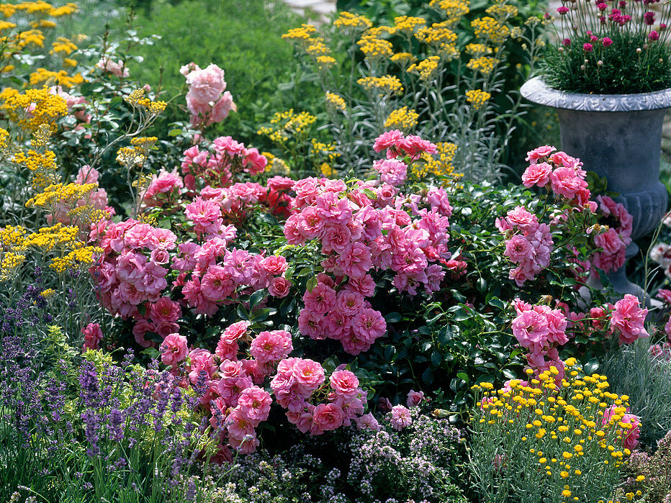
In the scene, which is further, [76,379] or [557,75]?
[557,75]

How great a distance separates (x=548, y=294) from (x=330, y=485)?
1350mm

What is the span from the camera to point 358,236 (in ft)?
9.05

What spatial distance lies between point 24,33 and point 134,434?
2.92 m

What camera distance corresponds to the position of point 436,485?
9.14ft

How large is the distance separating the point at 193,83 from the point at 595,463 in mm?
2574

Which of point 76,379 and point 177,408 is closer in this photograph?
point 177,408

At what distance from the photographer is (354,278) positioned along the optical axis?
289cm

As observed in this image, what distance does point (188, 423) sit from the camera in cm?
241

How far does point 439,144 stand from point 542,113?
1750 millimetres

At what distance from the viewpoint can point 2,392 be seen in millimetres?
2439

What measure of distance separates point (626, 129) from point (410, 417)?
78.8 inches

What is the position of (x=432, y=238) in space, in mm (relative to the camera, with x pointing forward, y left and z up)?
(3196, -415, 55)

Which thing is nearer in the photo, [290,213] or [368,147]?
[290,213]

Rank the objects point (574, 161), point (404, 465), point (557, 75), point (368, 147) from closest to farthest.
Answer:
point (404, 465) < point (574, 161) < point (557, 75) < point (368, 147)

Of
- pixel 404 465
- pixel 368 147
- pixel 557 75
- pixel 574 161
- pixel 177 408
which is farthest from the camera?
pixel 368 147

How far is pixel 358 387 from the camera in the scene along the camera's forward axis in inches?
110

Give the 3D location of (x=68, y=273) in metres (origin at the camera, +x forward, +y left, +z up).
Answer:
(3.23, 1.16, -0.09)

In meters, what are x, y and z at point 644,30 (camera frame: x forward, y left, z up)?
(4.08, -1.68, 1.20)

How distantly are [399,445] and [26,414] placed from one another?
1336 millimetres

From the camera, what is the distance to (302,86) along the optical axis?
5.20 m

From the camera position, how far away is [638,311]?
3.10 meters

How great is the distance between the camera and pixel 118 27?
6.20m
